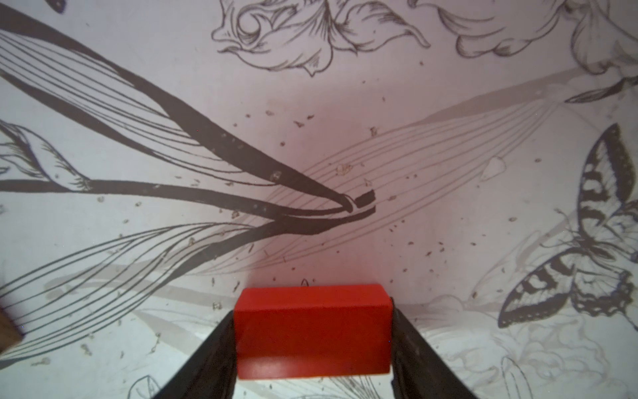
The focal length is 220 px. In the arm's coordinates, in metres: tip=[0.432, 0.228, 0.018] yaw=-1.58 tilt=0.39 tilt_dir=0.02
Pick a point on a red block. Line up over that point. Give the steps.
Red block: at (313, 331)
Where the gripper would land: (314, 323)
Error right in the image ≈ -0.001 m
Error up in the image ≈ 0.003 m
Image right, in the arm's axes = (cos(yaw), sin(yaw)) = (cos(-1.58), sin(-1.58)) = (-0.009, -1.000)
Image up, in the arm's axes = (-sin(yaw), cos(yaw)) = (1.000, -0.009)
Move = error right * image right + error up * image up = -0.001 * (-0.009, -1.000) + 0.003 * (1.000, -0.009) = (0.003, 0.001) m
Goal = tip + move = (0.432, 0.228) + (0.003, 0.001) = (0.435, 0.229) m
Length of the move = sqrt(0.003^2 + 0.001^2) = 0.003 m
Lined up already (within 0.02 m)? 0.003 < 0.02, so yes
